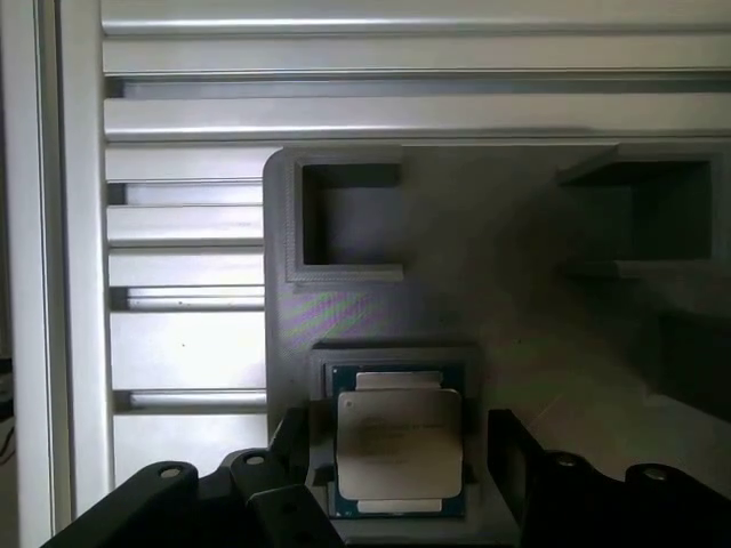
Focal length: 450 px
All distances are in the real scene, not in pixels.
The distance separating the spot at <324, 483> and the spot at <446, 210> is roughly 0.104 m.
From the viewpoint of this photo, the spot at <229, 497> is 0.098 m away.
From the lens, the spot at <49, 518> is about 0.169 m away.
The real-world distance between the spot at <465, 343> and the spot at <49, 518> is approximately 0.170 m.
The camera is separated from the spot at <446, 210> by 0.162 m.
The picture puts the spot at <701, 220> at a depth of 0.129 m.
